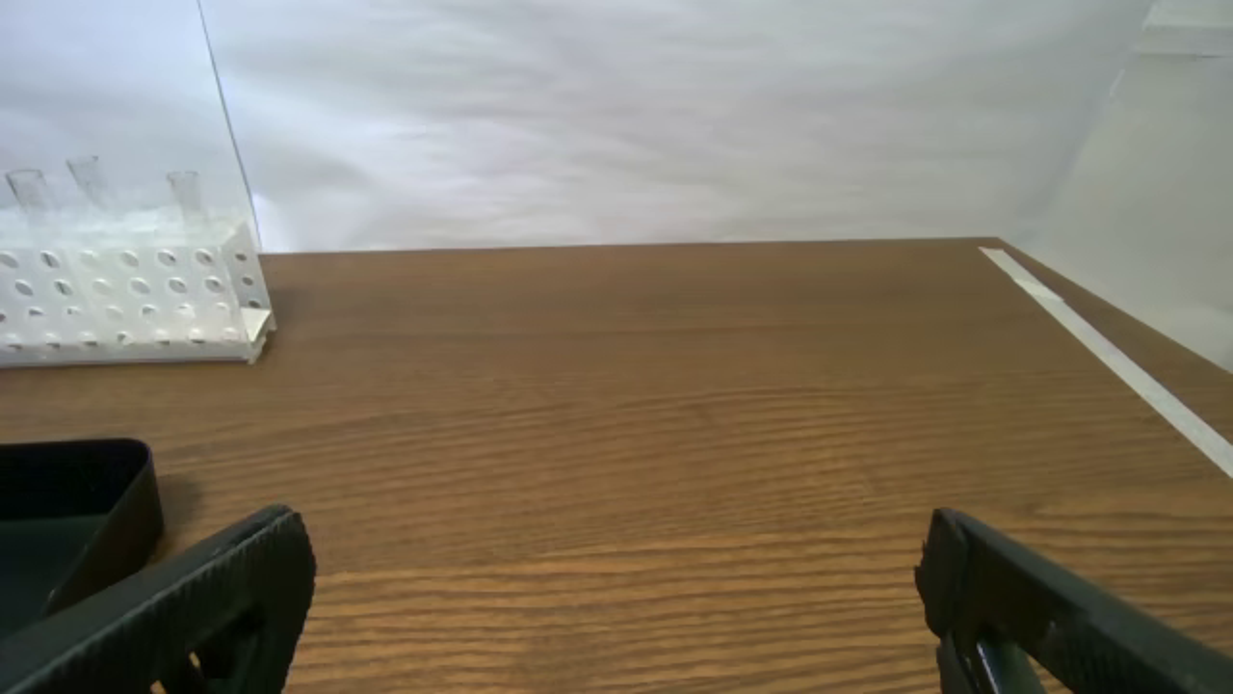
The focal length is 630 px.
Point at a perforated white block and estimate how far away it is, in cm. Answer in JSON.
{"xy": [118, 295], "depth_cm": 39.9}
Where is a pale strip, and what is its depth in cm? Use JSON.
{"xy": [1191, 427], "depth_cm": 41.6}
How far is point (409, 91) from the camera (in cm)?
53.0
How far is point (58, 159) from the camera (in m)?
0.514
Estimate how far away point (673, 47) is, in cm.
54.5
